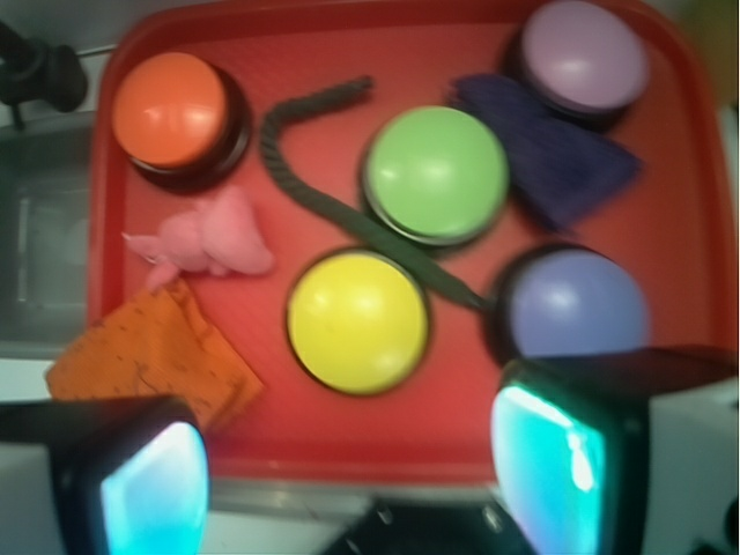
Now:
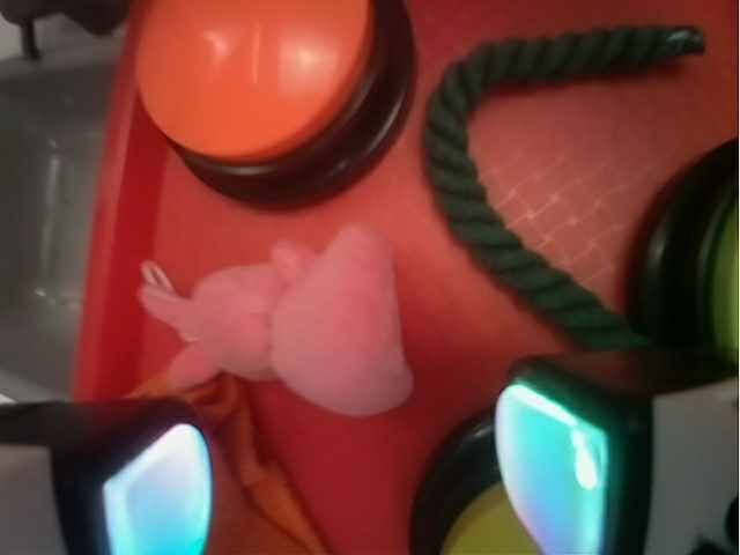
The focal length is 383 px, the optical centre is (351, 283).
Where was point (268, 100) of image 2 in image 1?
[183, 137]
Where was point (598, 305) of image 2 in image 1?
[341, 203]
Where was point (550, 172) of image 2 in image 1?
[317, 154]
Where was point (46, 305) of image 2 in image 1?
[28, 308]
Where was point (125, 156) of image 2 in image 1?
[104, 177]
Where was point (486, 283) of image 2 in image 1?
[298, 207]
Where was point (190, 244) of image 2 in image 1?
[146, 219]
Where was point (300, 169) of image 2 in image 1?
[202, 167]
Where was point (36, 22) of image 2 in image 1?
[21, 104]
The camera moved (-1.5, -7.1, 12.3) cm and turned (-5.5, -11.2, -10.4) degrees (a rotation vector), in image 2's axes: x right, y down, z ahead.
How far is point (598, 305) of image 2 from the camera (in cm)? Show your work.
Match in image 1: (341, 203)
Lens distortion: too large to triangulate
Estimated depth: about 9.4 cm
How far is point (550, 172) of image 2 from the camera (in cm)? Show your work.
Match in image 1: (317, 154)
Lens distortion: small
With the camera's turn undone = (317, 154) rotated by (5.5, 11.2, 10.4) degrees = (420, 113)
Parallax in x = 420 - 550 = -130 px
Pixels from centre = 420 - 351 = 69 px
Depth = (focal length * move right - pixels from centre * move ahead) / parallax = (383 * (-1.5) - 69 * 12.3) / (-130) = (-574.5 - 848.7) / (-130) = -1423.2 / (-130) = 10.9 cm
